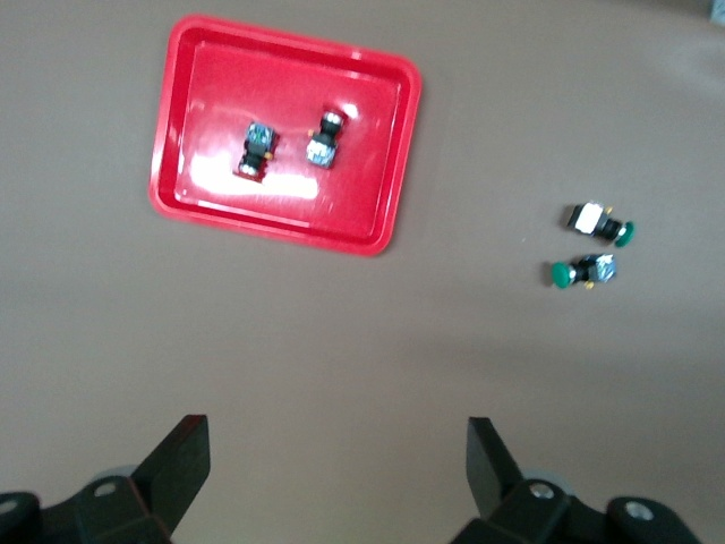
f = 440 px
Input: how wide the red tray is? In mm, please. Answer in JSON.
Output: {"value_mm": 332}
